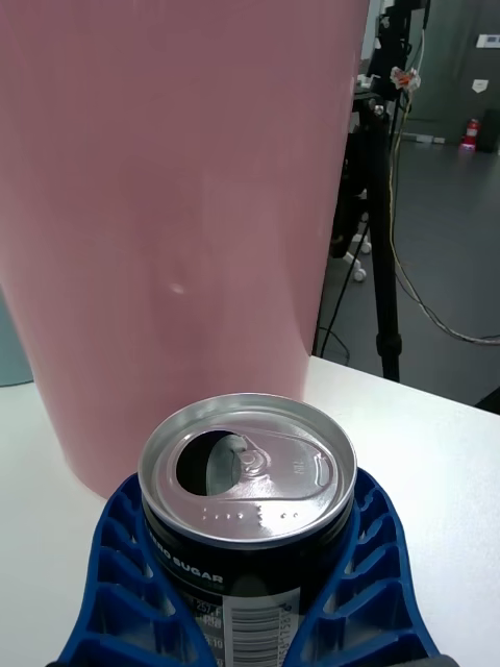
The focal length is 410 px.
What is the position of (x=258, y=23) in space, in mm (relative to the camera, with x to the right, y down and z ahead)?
(3, -74, 95)

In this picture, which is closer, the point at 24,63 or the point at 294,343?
the point at 24,63

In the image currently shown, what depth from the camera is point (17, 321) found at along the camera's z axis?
16.1cm

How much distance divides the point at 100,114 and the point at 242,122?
0.116 feet

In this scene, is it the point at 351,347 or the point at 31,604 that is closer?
the point at 31,604

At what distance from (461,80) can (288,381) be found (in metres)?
6.95

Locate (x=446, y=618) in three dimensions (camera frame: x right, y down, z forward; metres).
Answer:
(0.084, 0.119, 0.170)

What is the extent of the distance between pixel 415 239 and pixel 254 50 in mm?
3034

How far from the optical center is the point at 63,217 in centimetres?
11.5

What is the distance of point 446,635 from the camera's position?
166 millimetres

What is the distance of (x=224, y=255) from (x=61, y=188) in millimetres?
49

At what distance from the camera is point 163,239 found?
4.67 inches

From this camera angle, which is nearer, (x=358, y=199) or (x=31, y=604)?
(x=31, y=604)

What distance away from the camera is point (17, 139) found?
104 millimetres

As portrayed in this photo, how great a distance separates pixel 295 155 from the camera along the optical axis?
12.2 centimetres

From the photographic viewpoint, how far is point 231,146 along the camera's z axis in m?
0.11

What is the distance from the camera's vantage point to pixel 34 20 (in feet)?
0.29
